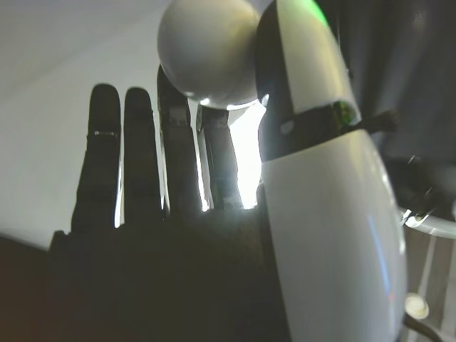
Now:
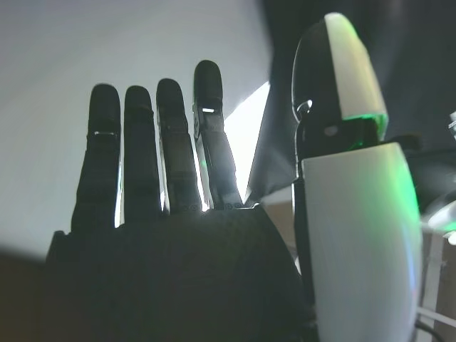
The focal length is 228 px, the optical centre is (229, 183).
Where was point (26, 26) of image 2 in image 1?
[41, 24]
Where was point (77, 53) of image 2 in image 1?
[88, 52]
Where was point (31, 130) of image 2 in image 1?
[41, 122]
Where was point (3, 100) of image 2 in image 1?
[16, 93]
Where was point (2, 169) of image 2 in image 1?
[10, 159]
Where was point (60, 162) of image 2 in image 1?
[66, 155]
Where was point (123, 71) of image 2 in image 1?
[132, 71]
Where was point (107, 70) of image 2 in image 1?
[117, 69]
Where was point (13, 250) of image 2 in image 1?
[15, 239]
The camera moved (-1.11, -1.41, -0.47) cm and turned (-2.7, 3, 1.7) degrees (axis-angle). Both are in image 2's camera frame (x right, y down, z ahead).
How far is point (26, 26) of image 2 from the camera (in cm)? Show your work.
Same point in image 1: (41, 24)
Lens distortion: too large to triangulate
Estimated depth ≈ 20.1 cm
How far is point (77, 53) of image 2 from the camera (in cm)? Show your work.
Same point in image 1: (88, 52)
Lens distortion: too large to triangulate
Estimated depth ≈ 23.9 cm
